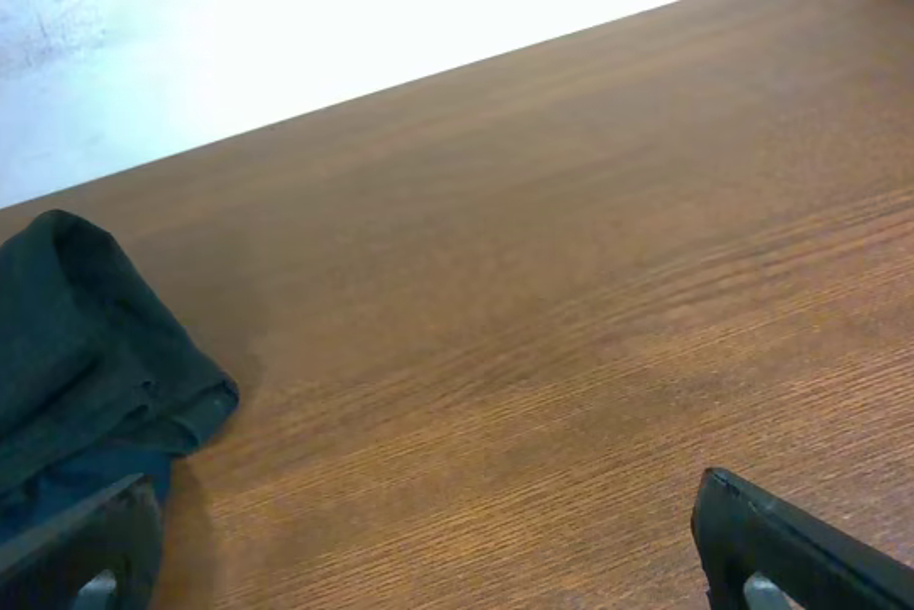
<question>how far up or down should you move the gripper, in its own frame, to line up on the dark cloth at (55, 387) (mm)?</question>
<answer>Move the gripper 80 mm down.</answer>
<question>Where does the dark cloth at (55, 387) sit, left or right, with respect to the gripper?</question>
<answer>Looks like left.</answer>
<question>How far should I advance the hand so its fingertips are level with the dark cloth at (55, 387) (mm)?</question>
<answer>Around 149 mm forward.</answer>
